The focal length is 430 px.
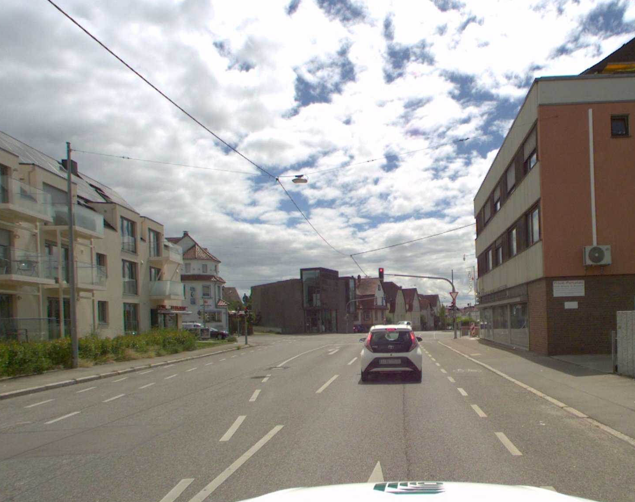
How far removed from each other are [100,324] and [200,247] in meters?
36.5

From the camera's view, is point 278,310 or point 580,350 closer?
point 580,350

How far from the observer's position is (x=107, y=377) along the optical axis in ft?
50.9

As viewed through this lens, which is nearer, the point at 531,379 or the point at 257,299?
the point at 531,379

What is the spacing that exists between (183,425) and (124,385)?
7.00 meters

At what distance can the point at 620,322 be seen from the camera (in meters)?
9.33

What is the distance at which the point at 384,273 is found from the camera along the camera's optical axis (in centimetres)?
3639

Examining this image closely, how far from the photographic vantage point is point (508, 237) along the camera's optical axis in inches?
826

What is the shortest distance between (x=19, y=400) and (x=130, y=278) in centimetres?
2131

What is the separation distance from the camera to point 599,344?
1404cm

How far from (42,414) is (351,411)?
610 centimetres

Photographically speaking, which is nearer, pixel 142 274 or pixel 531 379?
pixel 531 379

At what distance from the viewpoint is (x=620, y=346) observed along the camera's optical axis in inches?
364

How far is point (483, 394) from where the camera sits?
8141 mm

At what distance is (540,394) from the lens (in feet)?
25.0

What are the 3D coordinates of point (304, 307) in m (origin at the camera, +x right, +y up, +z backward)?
(-1.50, -8.48, -65.23)

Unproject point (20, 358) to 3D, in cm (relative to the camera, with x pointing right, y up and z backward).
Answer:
(-911, -349, -1521)

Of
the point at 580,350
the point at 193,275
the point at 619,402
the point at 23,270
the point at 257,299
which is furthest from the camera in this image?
the point at 257,299

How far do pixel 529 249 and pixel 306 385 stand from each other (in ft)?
37.8

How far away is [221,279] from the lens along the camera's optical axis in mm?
63456

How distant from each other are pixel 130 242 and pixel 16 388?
20.8m

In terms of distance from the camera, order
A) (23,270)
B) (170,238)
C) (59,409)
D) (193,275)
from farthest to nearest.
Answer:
(170,238) > (193,275) > (23,270) > (59,409)

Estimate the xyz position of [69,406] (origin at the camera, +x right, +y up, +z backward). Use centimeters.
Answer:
(-509, -330, -981)
